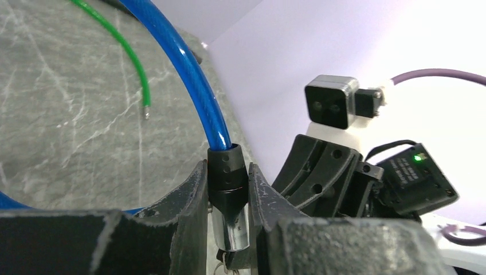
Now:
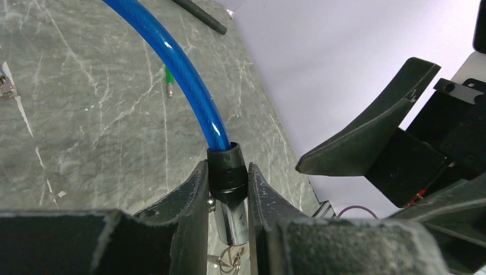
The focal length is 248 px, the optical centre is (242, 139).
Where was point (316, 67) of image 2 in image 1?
[284, 100]
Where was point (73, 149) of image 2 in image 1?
[41, 166]
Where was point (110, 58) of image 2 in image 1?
[88, 77]
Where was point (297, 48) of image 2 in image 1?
[267, 81]
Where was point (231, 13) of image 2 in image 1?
[205, 46]
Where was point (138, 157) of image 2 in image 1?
[112, 177]
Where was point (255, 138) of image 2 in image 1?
hidden
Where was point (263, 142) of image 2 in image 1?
hidden
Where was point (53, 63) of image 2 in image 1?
[27, 77]
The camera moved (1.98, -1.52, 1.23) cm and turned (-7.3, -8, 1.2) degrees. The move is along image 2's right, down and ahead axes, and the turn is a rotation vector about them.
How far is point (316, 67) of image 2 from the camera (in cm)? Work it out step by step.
Same point in image 1: (284, 100)
Lens distortion: small
Corrected for the turn = (284, 100) rotated by (7.3, 8, -1.2) degrees = (321, 63)
Disparity in x = 321 - 316 = 5 px, too small to triangulate
Estimated depth: about 72.8 cm
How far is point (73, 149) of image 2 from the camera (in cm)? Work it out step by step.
Same point in image 1: (41, 166)
Lens distortion: small
Corrected for the turn = (41, 166) rotated by (7.3, 8, -1.2) degrees = (94, 137)
Disparity in x = 94 - 73 = 21 px
Pixels from centre = 94 - 242 = -148 px
Depth = (focal length * move right - pixels from centre * move ahead) / disparity = (248 * 1.98 - (-148) * 1.23) / 21 = (491.04 - (-182.04)) / 21 = 673.08 / 21 = 32.1 cm
